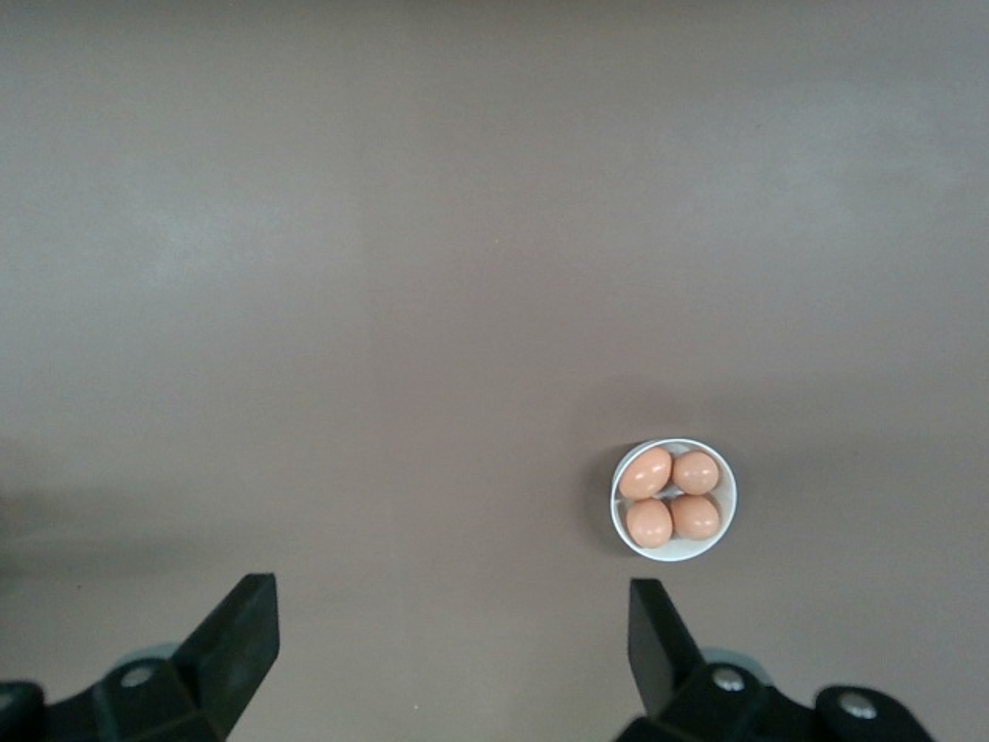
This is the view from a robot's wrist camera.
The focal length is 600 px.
<question>How much more must the gripper move forward for its fingers to be level with the top egg located at <646, 472>? Measure in centimeters. Round it. Reply in plain English.</question>
<answer>38cm.</answer>
<question>The top egg located at <646, 472> sideways from the fingers: how far? Measure in centimeters. Round it. Reply in plain English.</question>
<answer>15cm right, approximately.</answer>
